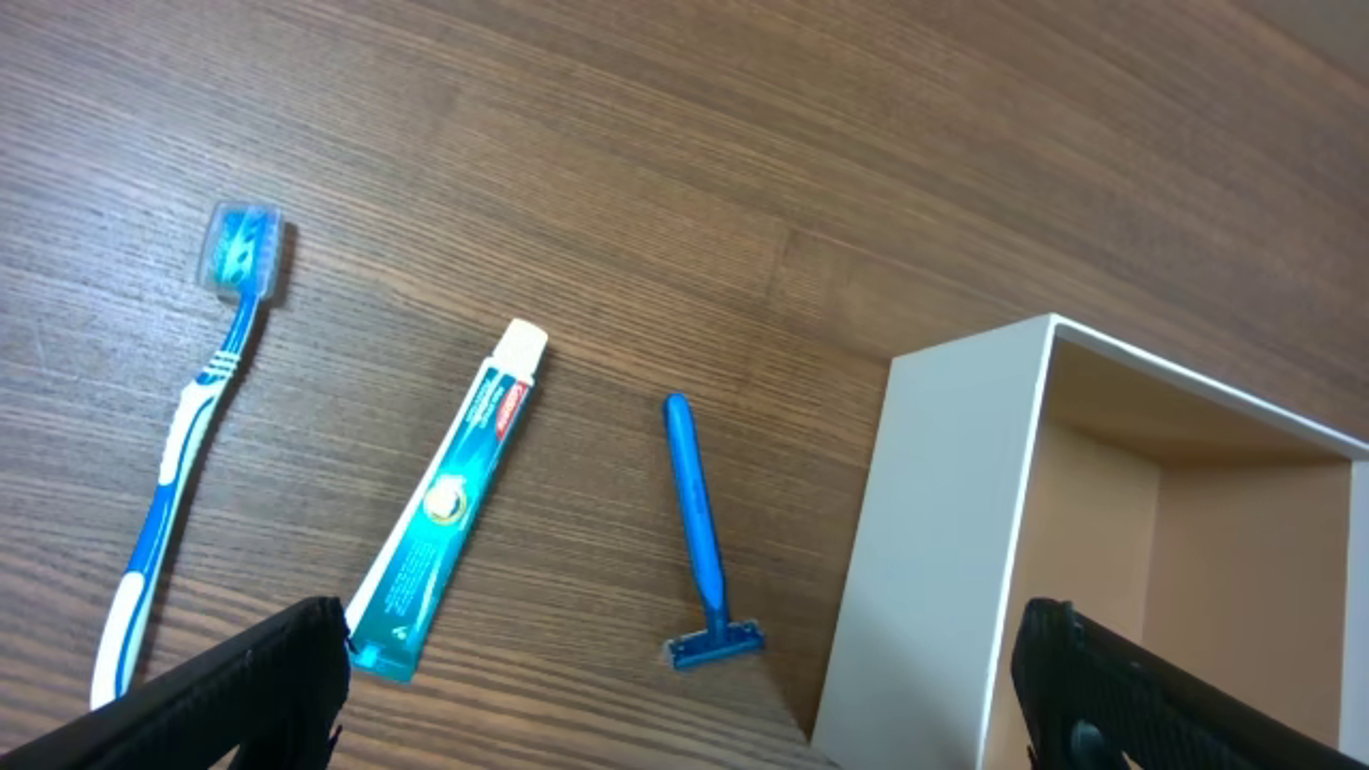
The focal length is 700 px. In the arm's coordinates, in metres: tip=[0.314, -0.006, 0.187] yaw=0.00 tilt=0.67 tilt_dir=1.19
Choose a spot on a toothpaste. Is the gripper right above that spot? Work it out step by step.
Toothpaste: pixel (392, 608)
Where the gripper would land: (543, 543)
Error right in the image ≈ -0.056 m
Error up in the image ≈ -0.022 m
Image right, in the arm's axes = (cos(yaw), sin(yaw)) = (cos(0.00), sin(0.00)) = (1.000, 0.000)
Image up, in the arm's axes = (-sin(yaw), cos(yaw)) = (0.000, 1.000)
Move = error right * image right + error up * image up = -0.056 * (1.000, 0.000) + (-0.022) * (0.000, 1.000) = (-0.056, -0.022) m
Goal = tip + move = (0.314, -0.006) + (-0.056, -0.022) = (0.258, -0.028) m
Length of the move = sqrt((-0.056)^2 + (-0.022)^2) = 0.060 m
Lined up (within 0.02 m)? 0.060 >= 0.02, so no
